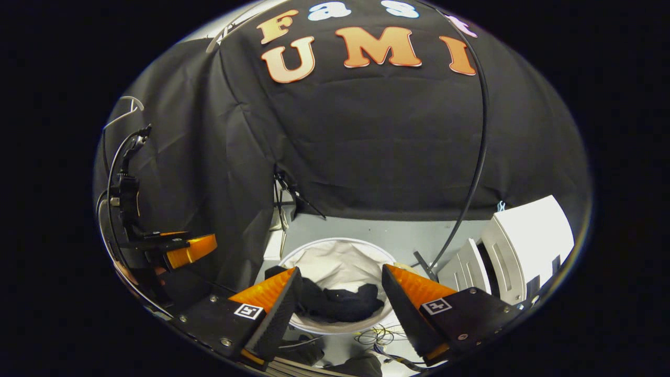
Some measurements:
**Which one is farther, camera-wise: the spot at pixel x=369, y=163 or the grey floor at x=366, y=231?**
The grey floor at x=366, y=231.

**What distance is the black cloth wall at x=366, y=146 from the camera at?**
77.0 cm.

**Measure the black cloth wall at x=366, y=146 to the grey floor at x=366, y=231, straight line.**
57.2 cm.

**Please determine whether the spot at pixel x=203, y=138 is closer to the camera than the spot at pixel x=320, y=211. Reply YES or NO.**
YES.

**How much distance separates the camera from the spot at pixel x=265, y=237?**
102.8 cm.

